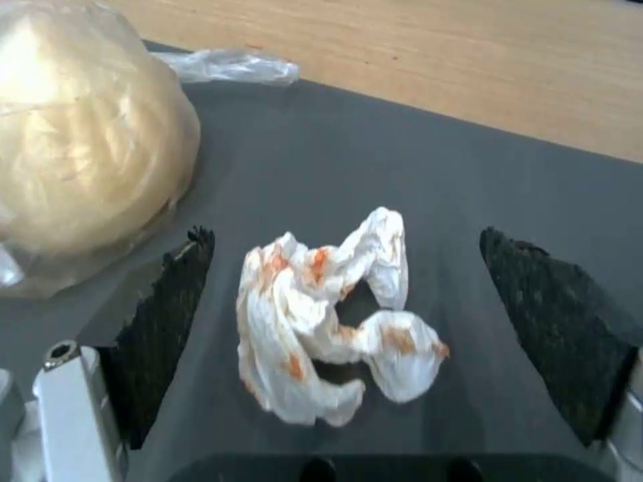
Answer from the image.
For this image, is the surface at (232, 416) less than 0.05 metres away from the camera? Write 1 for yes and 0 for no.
0

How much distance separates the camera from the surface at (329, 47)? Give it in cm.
The camera is 25.8 centimetres from the surface at (329, 47).

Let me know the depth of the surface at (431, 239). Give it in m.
Close to 0.163 metres.

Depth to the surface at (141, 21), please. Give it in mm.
249 millimetres, roughly.

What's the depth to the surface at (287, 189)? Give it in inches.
Depth: 6.7 inches.

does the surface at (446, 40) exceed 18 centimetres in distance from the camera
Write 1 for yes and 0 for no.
1

